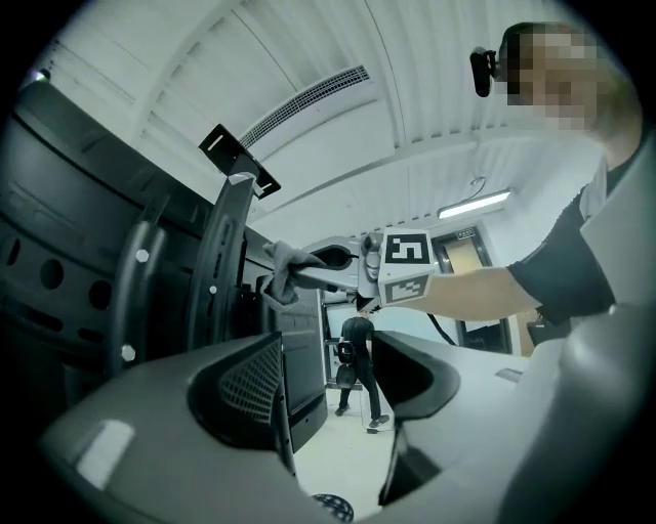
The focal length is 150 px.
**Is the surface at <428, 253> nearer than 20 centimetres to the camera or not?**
yes

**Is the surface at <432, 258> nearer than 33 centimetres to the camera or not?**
yes

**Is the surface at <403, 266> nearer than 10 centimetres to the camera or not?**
no

